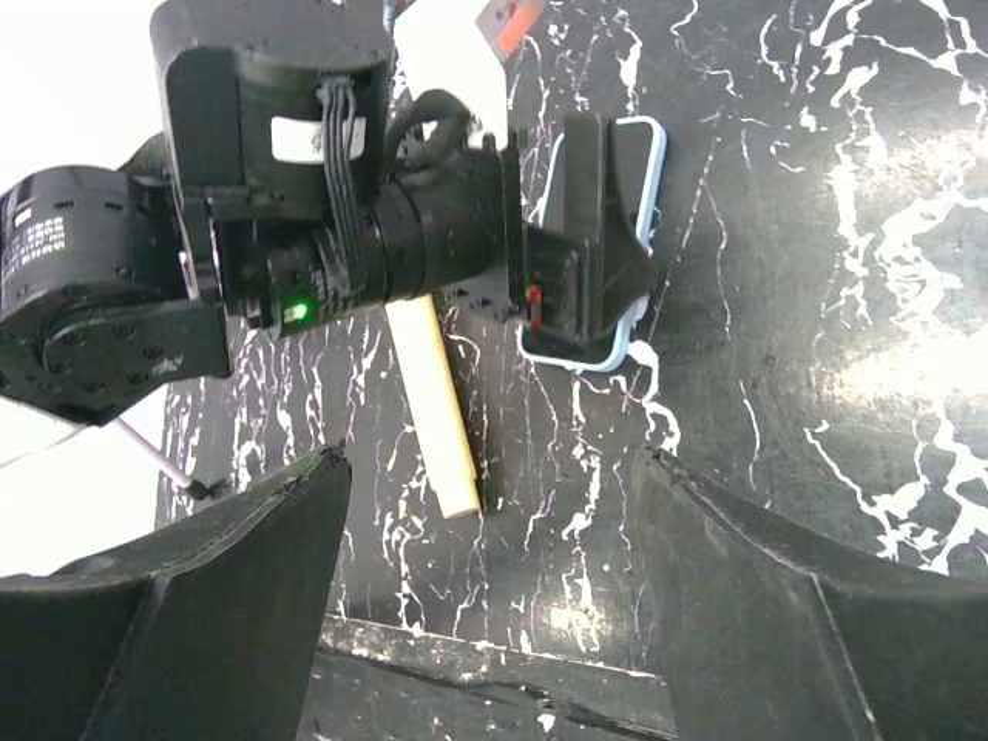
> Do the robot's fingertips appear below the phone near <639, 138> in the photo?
Yes.
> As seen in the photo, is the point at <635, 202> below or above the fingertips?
Above.
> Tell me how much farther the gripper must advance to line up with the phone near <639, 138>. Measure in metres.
Around 0.259 metres.
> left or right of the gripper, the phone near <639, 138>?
Right.
